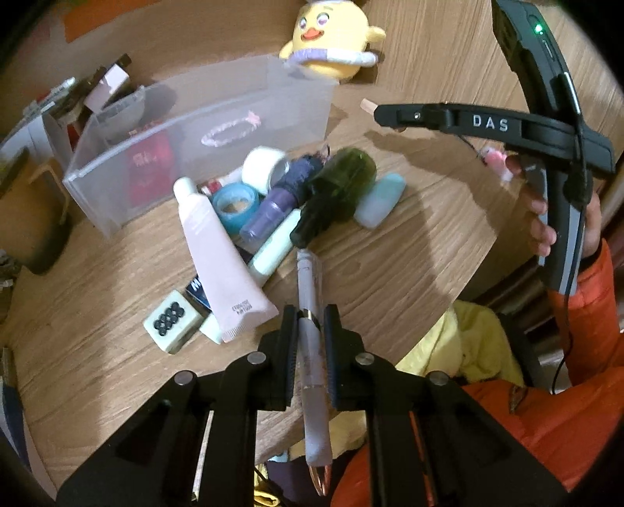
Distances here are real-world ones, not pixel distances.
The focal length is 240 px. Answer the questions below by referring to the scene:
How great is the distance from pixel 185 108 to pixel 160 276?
0.240 m

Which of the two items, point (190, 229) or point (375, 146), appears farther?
point (375, 146)

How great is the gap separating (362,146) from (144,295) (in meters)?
0.259

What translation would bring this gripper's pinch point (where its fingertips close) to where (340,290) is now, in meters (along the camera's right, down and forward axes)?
(0.019, -0.009, 0.027)

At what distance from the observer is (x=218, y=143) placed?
178 mm

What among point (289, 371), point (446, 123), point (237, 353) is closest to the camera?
point (289, 371)

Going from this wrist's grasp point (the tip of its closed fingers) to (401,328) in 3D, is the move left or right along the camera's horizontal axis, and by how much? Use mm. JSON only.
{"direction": "right", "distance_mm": 59}

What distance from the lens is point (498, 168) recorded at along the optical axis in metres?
0.255

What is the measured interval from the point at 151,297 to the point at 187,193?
86mm

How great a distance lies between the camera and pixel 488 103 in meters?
0.239

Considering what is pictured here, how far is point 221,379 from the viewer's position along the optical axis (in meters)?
0.070

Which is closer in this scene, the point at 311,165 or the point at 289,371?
the point at 289,371

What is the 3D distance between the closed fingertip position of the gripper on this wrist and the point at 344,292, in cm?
3.6

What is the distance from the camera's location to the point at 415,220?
196 millimetres

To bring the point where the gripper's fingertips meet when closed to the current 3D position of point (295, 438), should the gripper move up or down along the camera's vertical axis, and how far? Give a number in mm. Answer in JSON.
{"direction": "down", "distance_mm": 71}

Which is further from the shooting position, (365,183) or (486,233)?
(486,233)

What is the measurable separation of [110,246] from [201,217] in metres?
0.106

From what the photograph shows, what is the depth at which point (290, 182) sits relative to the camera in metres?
0.174

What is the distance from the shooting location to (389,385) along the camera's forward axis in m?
0.062

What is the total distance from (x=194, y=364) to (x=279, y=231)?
0.343 feet

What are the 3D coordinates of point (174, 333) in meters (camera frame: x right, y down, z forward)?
(-0.080, 0.047, 0.118)

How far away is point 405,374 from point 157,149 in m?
0.207

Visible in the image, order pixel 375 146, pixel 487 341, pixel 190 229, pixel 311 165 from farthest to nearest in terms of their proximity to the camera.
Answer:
pixel 487 341, pixel 375 146, pixel 311 165, pixel 190 229

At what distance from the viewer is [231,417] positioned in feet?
0.163

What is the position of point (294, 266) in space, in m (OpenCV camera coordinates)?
(-0.012, 0.010, 0.165)

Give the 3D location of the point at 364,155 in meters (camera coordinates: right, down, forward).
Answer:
(0.041, -0.075, 0.173)

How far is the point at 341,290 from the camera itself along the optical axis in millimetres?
158
